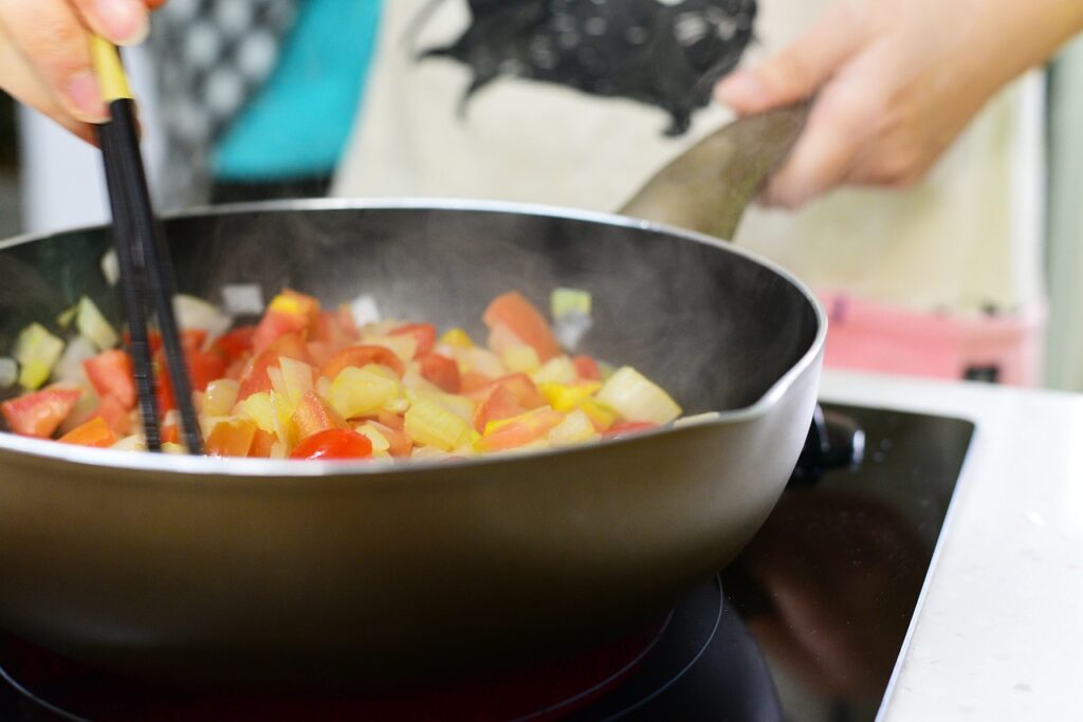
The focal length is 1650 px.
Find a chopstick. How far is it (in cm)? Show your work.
Location: (140, 254)
Edge pixels: (101, 39), (188, 451)
Size in pixels = sqrt((188 - 101)**2 + (451 - 39)**2) = 421 px
Physical size ~ 12.2 cm
Depth = focal length * physical size / size in pixels = 1650 * 12.2 / 421 = 47.8 cm
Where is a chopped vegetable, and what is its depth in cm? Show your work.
Location: (333, 446)
Edge pixels: (294, 449), (371, 443)
Size in pixels = sqrt((371 - 294)**2 + (449 - 443)**2) = 77 px
Physical size ~ 2.3 cm
Depth = focal length * physical size / size in pixels = 1650 * 2.3 / 77 = 49.3 cm
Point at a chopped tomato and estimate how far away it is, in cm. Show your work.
Location: (520, 430)
Edge pixels: (477, 447), (561, 413)
Size in pixels = sqrt((561 - 477)**2 + (447 - 413)**2) = 91 px
Physical size ~ 2.9 cm
Depth = focal length * physical size / size in pixels = 1650 * 2.9 / 91 = 52.6 cm
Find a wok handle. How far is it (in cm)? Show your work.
Location: (719, 174)
Edge pixels: (645, 220), (810, 105)
Size in pixels = sqrt((810 - 645)**2 + (220 - 105)**2) = 201 px
Physical size ~ 7.5 cm
Depth = focal length * physical size / size in pixels = 1650 * 7.5 / 201 = 61.6 cm
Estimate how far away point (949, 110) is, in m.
0.764
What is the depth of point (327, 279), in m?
0.657
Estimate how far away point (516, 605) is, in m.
0.411
